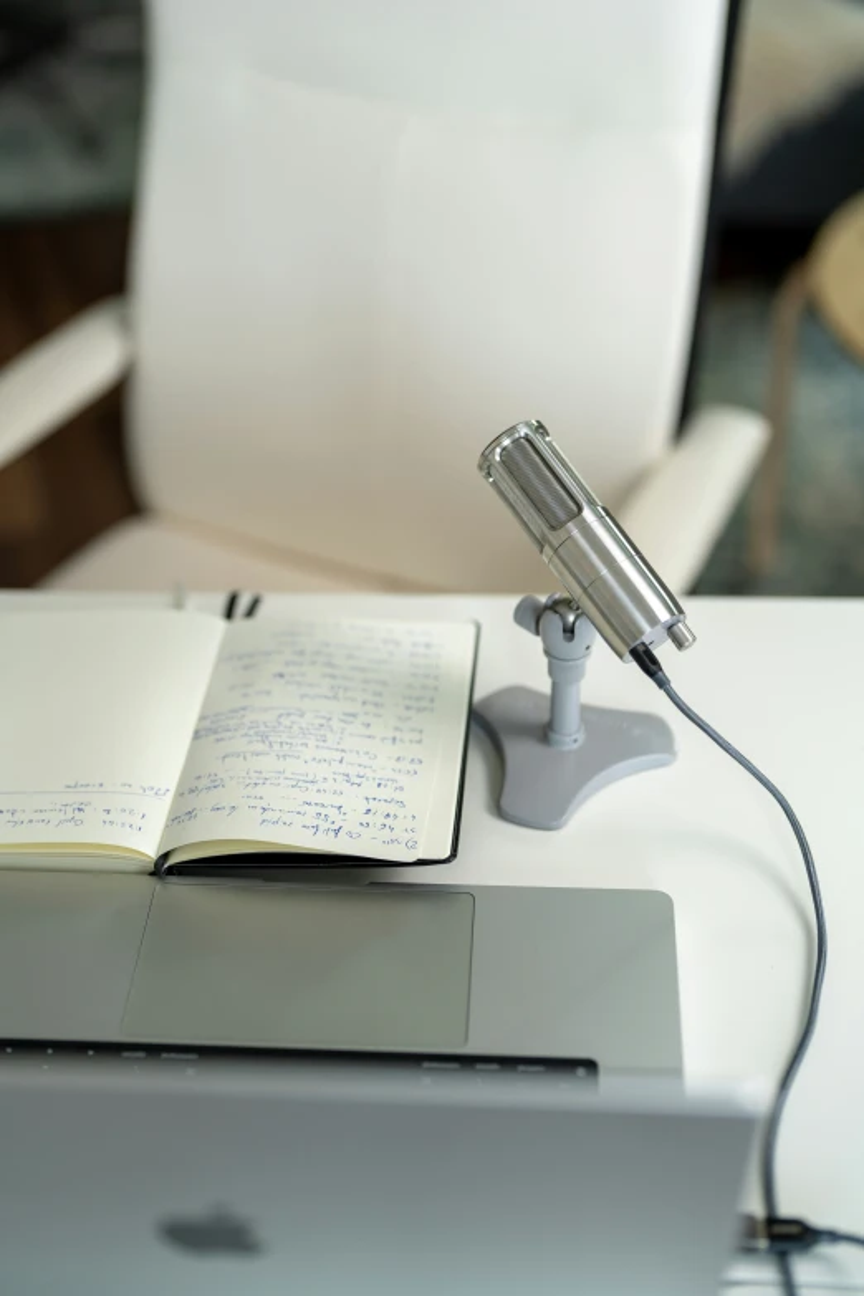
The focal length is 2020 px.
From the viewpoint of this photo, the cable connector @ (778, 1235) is 86.9 cm away.
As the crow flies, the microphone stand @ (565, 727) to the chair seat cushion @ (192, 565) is 47.1 cm.
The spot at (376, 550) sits 144.6 cm from the camera.
